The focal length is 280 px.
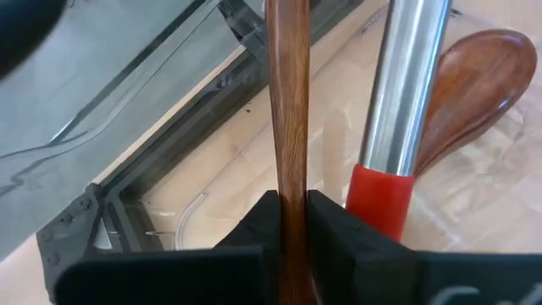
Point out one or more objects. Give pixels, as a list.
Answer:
- dark wooden spoon (474, 93)

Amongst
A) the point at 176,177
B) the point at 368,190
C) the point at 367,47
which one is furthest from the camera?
the point at 176,177

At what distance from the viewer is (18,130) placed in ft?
6.33

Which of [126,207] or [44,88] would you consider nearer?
[126,207]

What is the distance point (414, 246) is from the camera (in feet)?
0.43

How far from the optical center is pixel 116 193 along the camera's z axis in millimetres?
186

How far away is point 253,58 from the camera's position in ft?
0.59

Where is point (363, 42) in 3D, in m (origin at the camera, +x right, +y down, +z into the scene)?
(0.058, -0.071, 0.173)

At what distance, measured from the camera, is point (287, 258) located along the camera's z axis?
96 mm

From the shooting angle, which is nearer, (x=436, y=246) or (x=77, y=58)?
(x=436, y=246)

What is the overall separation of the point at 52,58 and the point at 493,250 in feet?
8.83

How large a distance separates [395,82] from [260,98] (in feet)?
0.34

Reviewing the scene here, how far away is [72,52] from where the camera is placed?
1942 millimetres

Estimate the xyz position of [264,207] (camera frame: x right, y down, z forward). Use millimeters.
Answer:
(-3, 16, 87)

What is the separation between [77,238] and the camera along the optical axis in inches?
7.19

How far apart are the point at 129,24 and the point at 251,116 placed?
200.9cm

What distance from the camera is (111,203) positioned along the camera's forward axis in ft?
0.60

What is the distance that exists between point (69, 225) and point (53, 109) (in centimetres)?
215.5
